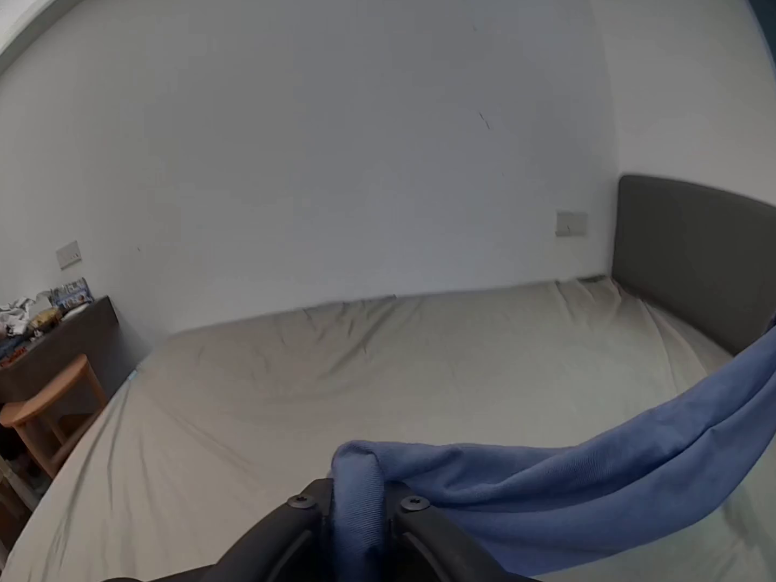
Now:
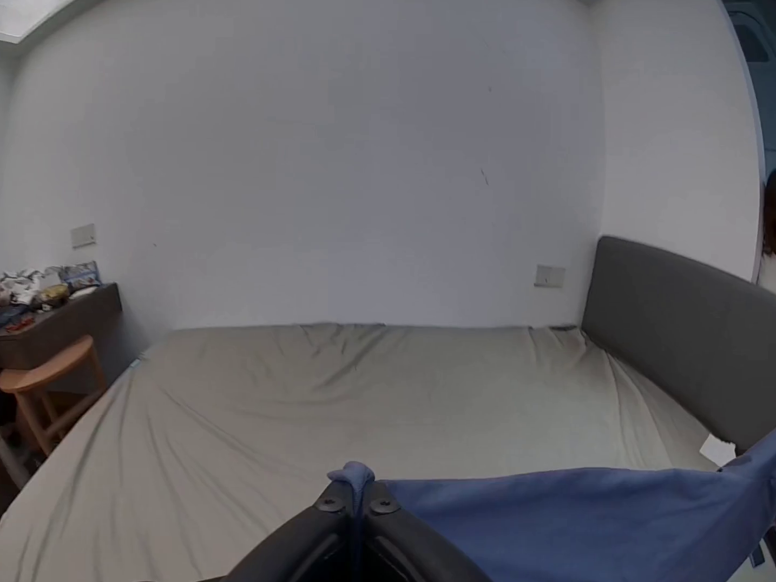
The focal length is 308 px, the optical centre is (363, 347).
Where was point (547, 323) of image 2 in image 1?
[574, 275]
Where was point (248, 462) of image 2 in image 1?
[242, 476]
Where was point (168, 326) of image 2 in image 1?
[166, 331]
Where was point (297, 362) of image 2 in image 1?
[299, 350]
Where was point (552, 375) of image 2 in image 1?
[590, 333]
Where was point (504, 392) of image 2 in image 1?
[539, 359]
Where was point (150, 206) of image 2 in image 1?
[128, 210]
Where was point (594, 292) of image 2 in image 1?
[621, 236]
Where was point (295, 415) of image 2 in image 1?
[296, 413]
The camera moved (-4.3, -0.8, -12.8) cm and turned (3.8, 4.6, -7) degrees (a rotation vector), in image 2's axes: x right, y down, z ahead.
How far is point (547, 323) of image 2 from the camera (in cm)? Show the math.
In image 1: (574, 275)
Lens distortion: too large to triangulate
Depth by eye ≈ 133.9 cm
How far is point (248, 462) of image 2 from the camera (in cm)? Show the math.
In image 1: (242, 476)
Lens distortion: too large to triangulate
Depth by eye ≈ 58.8 cm
